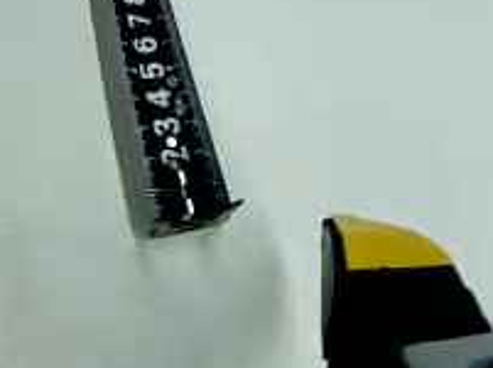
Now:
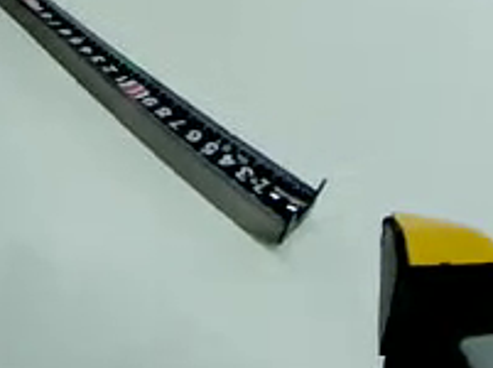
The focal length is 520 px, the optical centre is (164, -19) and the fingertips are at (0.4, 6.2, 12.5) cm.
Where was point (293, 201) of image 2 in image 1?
[197, 198]
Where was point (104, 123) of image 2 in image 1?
out of view
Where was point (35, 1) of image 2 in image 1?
out of view
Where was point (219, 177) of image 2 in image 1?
[131, 116]
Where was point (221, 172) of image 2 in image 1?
[137, 111]
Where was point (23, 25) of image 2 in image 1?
out of view
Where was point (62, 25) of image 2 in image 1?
out of view
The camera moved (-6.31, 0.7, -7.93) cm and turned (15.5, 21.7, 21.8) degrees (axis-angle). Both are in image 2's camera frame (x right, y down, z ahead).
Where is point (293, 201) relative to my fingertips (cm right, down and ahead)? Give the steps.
Match in image 1: (197, 198)
Lens distortion: noticeable, but triangulation still works here
With the camera's turn undone = (197, 198) rotated by (-15.5, -21.7, -21.8) degrees = (114, 399)
Parallax in y = 399 - 201 = 198 px
Pixels from centre = 399 - (-19) = 418 px
Depth = (focal length * move down - pixels from centre * move ahead) / parallax = (520 * 0.7 - 418 * (-7.93)) / 198 = (364 - (-3314.74)) / 198 = 3678.74 / 198 = 18.6 cm
Right of the camera ≈ 5.0 cm
Down from the camera ≈ 8.6 cm
Offset = (right, down, depth) - fingertips = (5.0, 8.6, 18.6) - (0.4, 6.2, 12.5) = (4.6, 2.4, 6.1) cm
Would the fingertips close on that exact spot? no
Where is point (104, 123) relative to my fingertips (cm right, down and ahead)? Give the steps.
Match in image 1: out of view, so can't triangulate
Depth ≈ 24.3 cm
Right of the camera ≈ -2.9 cm
Down from the camera ≈ 6.9 cm
Offset = (right, down, depth) - fingertips = (-2.9, 6.9, 24.3) - (0.4, 6.2, 12.5) = (-3.3, 0.7, 11.8) cm
Would the fingertips close on that exact spot? no
